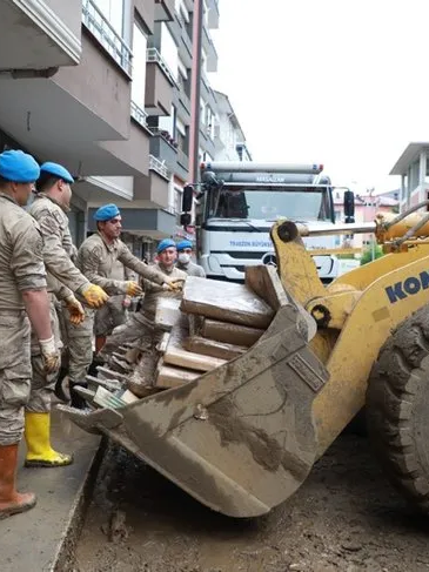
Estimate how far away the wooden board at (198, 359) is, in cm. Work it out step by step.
Edges: (164, 351), (221, 365)
True span: about 28.1 cm
Apparent span = sqrt((221 - 164)^2 + (365 - 351)^2) = 59 px
Focal length: about 660 px
Distance = focal length * true span / apparent span = 660 * 28.1 / 59 = 314.3 cm
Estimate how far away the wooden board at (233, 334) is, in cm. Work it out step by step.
Edges: (202, 324), (261, 335)
True span: about 31.3 cm
Apparent span = sqrt((261 - 202)^2 + (335 - 324)^2) = 60 px
Distance = focal length * true span / apparent span = 660 * 31.3 / 60 = 344.3 cm
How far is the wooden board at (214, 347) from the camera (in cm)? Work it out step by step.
Edges: (181, 340), (241, 354)
True span: about 30.7 cm
Apparent span = sqrt((241 - 181)^2 + (354 - 340)^2) = 62 px
Distance = focal length * true span / apparent span = 660 * 30.7 / 62 = 326.8 cm
